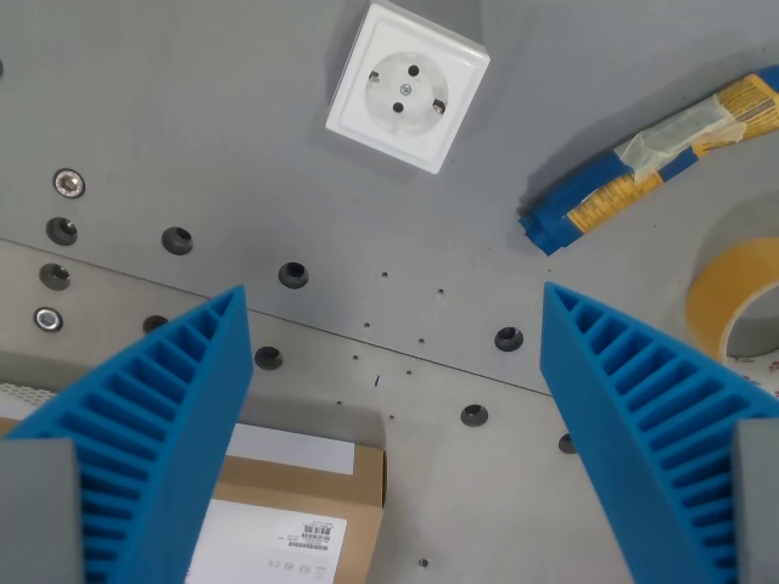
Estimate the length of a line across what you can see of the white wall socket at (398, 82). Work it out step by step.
True span ≈ 6.1 cm
Edges: (347, 60), (465, 111)
Span in the image = √((465 - 347)² + (111 - 60)²) = 129 px
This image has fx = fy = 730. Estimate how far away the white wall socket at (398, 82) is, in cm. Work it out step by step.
Distance = focal length × true span / span in the image = 730 × 6.1 / 129 = 34.5 cm
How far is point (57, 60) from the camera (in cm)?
39.1
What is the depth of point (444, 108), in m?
0.355
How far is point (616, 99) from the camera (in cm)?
40.2
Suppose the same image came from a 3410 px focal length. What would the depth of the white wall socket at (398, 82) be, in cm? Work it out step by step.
Distance = focal length × true span / span in the image = 3410 × 6.1 / 129 = 161.2 cm
